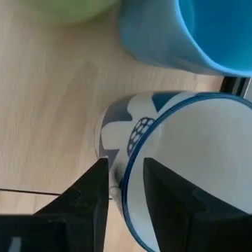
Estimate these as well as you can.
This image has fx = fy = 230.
How far is the blue mug at pixel <220, 32> in front of your fingers, counting only the gripper's forward direction? Round it. Don't use digits. -> Three inches
Give me the in-plane correction for aiming the gripper at the blue mug at pixel <220, 32>. Round it. Don't use digits. -> Three inches right, two inches up
